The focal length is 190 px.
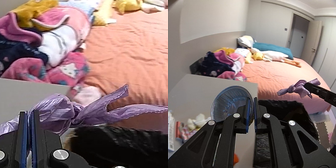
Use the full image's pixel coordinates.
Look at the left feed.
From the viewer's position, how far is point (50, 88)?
1.348ft

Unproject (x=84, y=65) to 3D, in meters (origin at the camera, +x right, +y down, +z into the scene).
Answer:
(0.004, -0.076, 0.799)

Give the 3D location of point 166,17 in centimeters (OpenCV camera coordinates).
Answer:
(57.3, -41.0, 114.3)

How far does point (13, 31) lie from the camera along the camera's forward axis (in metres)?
0.59

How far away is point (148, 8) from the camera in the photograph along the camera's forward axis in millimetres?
1242

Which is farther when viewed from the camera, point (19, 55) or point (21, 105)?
point (19, 55)

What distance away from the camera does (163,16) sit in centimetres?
116.1

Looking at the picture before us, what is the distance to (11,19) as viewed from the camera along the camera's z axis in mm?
583

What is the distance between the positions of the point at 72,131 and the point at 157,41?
77.0 centimetres

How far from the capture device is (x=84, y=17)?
1.00 metres

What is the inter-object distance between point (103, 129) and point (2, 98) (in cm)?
24.0

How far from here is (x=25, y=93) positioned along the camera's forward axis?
408 millimetres

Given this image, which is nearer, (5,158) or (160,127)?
(5,158)

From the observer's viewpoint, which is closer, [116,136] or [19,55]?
[116,136]

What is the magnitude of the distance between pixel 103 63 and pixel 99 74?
7.8 centimetres

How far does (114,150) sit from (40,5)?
740 mm

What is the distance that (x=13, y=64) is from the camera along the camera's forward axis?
1.805 feet
